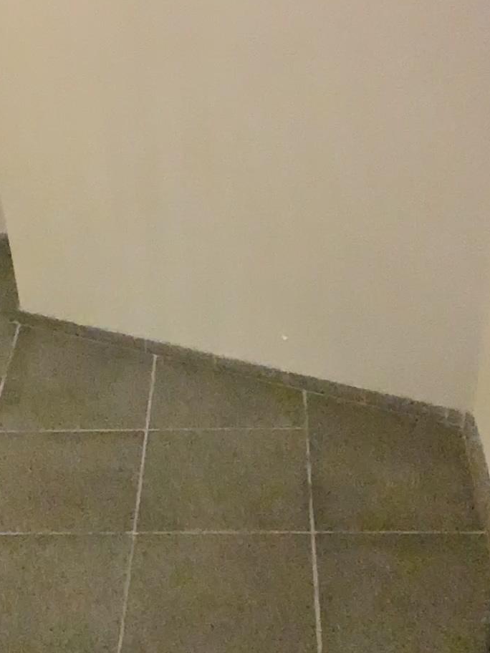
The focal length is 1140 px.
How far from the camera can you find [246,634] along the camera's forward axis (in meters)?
3.28

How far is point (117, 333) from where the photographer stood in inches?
179

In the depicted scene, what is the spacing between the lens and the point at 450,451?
394 centimetres

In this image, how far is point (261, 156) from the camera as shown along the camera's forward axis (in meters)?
3.86

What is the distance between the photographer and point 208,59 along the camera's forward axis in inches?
148

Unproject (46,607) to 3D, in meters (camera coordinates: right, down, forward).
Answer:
(-0.60, 0.85, 3.37)

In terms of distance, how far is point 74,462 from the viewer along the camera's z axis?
3930mm

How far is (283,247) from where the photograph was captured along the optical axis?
4010mm

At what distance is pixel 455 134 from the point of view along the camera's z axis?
355cm

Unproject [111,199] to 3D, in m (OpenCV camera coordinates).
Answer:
(-0.49, -0.46, 4.21)

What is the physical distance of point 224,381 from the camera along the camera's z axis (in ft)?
14.2
